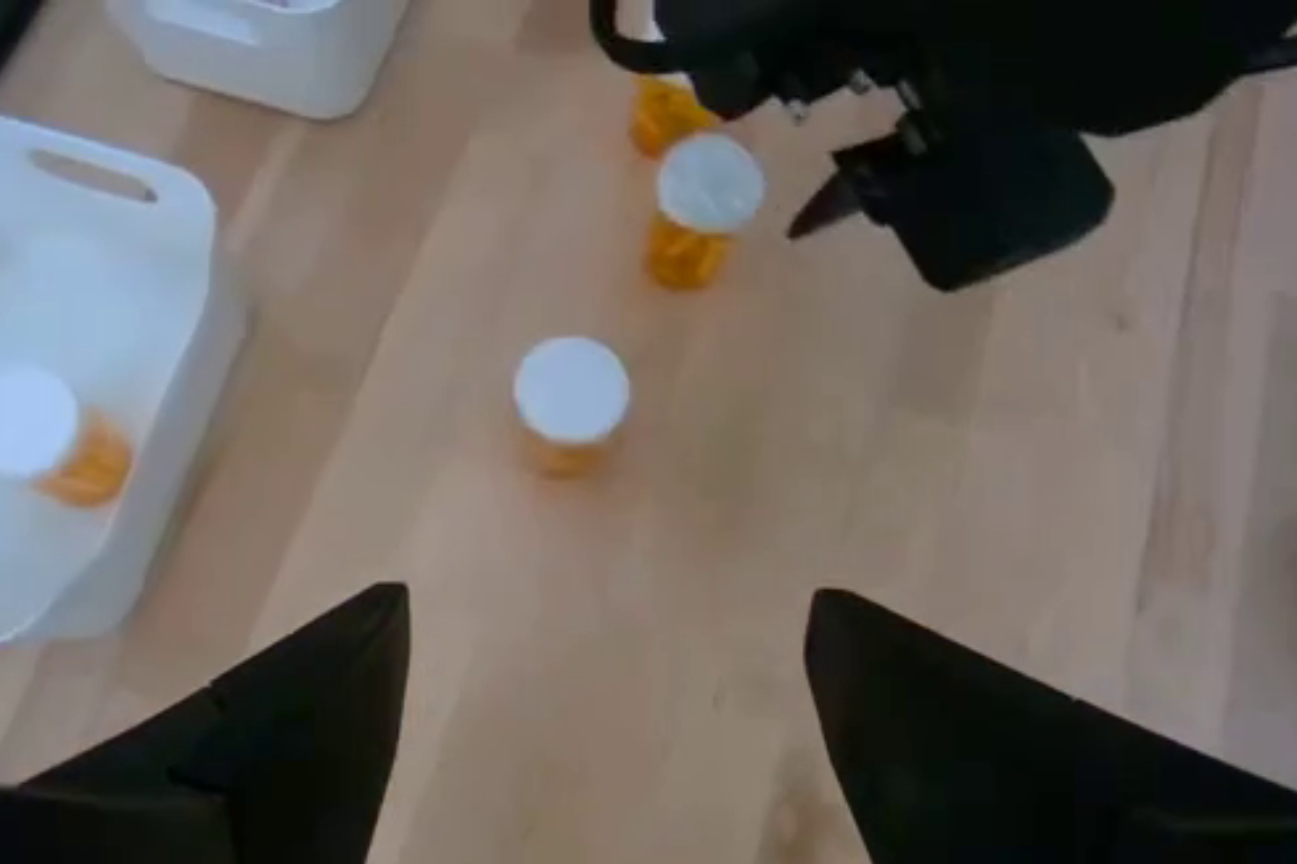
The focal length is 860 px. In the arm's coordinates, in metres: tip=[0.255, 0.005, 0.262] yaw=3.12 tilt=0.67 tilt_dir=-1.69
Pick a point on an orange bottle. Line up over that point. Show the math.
Orange bottle: at (27, 437)
Where the gripper would land: (512, 727)
Gap right in the image ≈ -0.186 m
Gap up in the image ≈ 0.100 m
Image right, in the arm's axes = (cos(yaw), sin(yaw)) = (cos(3.12), sin(3.12)) = (-1.000, 0.022)
Image up, in the arm's axes = (-sin(yaw), cos(yaw)) = (-0.022, -1.000)
Move = gap right × image right + gap up × image up = -0.186 × (-1.000, 0.022) + 0.100 × (-0.022, -1.000) = (0.184, -0.104) m
New position = tip + move = (0.255, 0.005) + (0.184, -0.104) = (0.439, -0.099) m
Length of the move = √(0.184² + (-0.104)²) = 0.211 m
Lined up before the move (within 0.02 m)? 0.211 ≥ 0.02, so no
